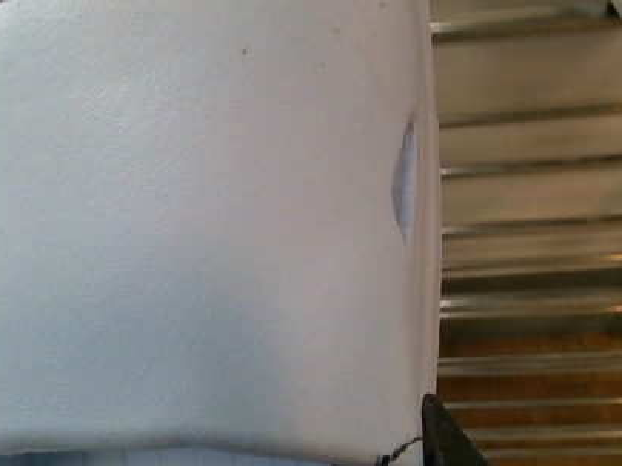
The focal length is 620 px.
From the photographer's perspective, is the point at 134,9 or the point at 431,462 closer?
the point at 431,462

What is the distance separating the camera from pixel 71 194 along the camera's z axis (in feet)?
0.290

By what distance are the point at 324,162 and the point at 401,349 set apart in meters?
0.028

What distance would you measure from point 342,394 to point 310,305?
12mm

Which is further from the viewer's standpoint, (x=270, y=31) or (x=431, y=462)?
(x=270, y=31)

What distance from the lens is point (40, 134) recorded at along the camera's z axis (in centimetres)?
9.5

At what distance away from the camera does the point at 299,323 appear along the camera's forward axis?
7.7cm

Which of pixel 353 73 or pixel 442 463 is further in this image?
pixel 353 73

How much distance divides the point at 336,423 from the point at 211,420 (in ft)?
0.049

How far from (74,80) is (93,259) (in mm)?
31

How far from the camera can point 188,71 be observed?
0.304ft

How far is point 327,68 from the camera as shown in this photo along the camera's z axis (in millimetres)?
94

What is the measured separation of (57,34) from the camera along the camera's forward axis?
10.1cm

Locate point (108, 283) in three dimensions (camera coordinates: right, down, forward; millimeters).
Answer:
(-26, 7, 80)

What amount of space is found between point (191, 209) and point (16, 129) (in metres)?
0.035

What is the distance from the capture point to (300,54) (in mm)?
94

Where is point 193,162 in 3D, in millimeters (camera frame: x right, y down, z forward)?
(-16, -10, 86)

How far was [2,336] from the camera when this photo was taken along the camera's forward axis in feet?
0.267

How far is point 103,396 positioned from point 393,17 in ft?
0.239

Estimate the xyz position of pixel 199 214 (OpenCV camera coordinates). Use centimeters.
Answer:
(-1.5, -0.2, 8.3)

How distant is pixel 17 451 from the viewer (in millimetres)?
76
